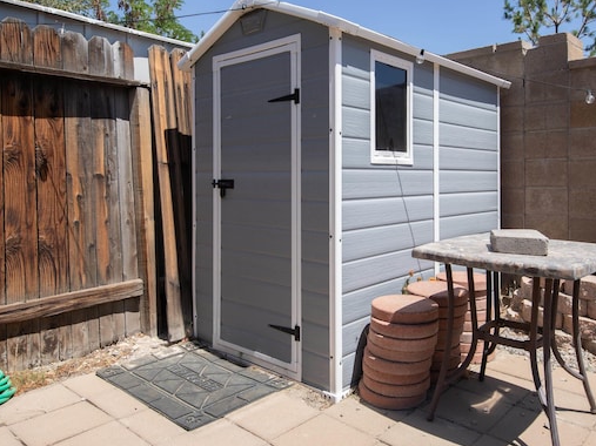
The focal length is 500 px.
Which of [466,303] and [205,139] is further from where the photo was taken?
[205,139]

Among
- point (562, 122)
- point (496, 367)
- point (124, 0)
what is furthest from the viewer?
point (124, 0)

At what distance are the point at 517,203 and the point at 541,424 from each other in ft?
7.86

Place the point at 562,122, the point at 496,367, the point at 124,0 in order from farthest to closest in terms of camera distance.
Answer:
the point at 124,0, the point at 562,122, the point at 496,367

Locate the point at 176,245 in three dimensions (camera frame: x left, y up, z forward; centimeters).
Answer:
(99, -19, 419)

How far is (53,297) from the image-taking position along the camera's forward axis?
3510 millimetres

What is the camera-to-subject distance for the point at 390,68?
3.31 meters

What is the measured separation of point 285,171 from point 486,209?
2.14 m

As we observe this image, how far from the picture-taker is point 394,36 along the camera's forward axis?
3245mm

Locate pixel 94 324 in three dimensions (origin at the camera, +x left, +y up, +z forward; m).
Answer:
(1.50, -0.75, 3.80)

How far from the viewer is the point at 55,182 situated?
3.56m

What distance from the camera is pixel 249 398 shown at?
10.0 feet

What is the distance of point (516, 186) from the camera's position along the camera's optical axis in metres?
4.55

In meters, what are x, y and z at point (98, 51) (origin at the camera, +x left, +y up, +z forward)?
(1.43, 1.24, 3.71)

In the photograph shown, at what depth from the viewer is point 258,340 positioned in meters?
3.53

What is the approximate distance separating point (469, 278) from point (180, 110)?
8.85 ft

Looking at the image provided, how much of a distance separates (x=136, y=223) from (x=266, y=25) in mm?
1810

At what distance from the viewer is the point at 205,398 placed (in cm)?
306

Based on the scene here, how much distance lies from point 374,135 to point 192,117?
5.18 feet

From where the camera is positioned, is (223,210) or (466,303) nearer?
(466,303)

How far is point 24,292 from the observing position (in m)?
3.41

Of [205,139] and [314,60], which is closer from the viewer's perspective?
[314,60]

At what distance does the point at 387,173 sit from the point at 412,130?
42 cm
